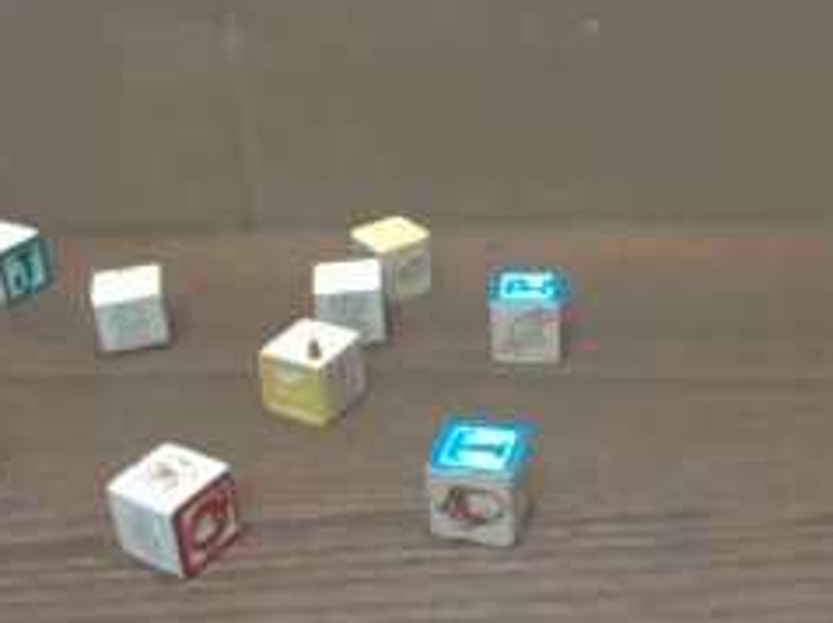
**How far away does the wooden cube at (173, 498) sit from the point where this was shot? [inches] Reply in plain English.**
Relative to the camera, the wooden cube at (173, 498) sits at a depth of 14.8 inches.

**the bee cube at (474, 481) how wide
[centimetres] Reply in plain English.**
A grasp on the bee cube at (474, 481) requires a jaw opening of about 3.3 centimetres.

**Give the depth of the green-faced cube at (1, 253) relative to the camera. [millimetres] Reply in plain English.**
Looking through the camera, the green-faced cube at (1, 253) is about 567 millimetres away.

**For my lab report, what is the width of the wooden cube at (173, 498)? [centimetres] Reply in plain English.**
The span of the wooden cube at (173, 498) from edge to edge is 4.6 centimetres.

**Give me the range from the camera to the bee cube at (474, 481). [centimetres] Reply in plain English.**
The depth of the bee cube at (474, 481) is 38.4 centimetres.

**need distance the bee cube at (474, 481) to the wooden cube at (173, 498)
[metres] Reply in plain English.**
The estimated distance from the wooden cube at (173, 498) to the bee cube at (474, 481) is 0.100 metres.

